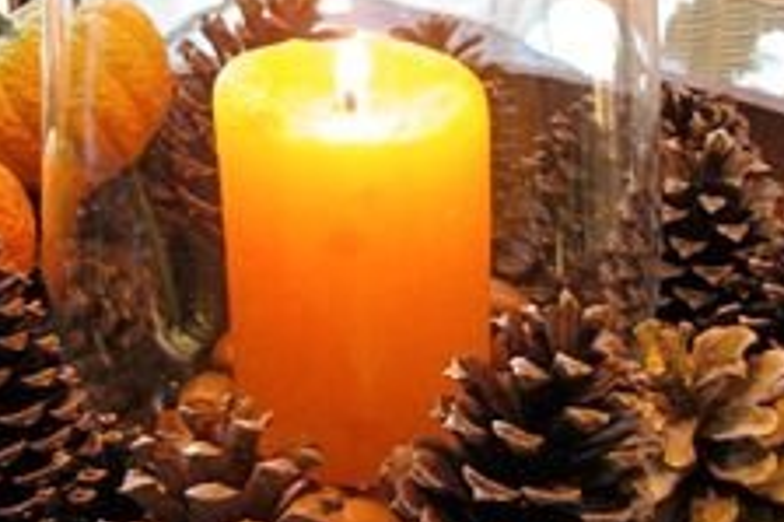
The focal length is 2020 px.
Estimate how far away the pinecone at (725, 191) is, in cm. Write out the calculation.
Opposite edges: (702, 91), (699, 325)
Physical span ≈ 7.6 cm
Apparent span = sqrt((702 - 699)^2 + (325 - 91)^2) = 234 px
Distance = focal length * physical span / apparent span = 2020 * 7.6 / 234 = 65.6 cm
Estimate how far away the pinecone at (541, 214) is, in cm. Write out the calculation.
Opposite edges: (557, 110), (543, 298)
Physical span ≈ 5.9 cm
Apparent span = sqrt((557 - 543)^2 + (298 - 110)^2) = 189 px
Distance = focal length * physical span / apparent span = 2020 * 5.9 / 189 = 63.1 cm
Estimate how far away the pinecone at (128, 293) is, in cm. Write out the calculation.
Opposite edges: (86, 196), (205, 367)
Physical span ≈ 6.5 cm
Apparent span = sqrt((205 - 86)^2 + (367 - 196)^2) = 208 px
Distance = focal length * physical span / apparent span = 2020 * 6.5 / 208 = 63.1 cm
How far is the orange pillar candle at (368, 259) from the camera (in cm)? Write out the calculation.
Opposite edges: (334, 37), (362, 488)
Physical span ≈ 13.3 cm
Apparent span = sqrt((362 - 334)^2 + (488 - 37)^2) = 452 px
Distance = focal length * physical span / apparent span = 2020 * 13.3 / 452 = 59.4 cm
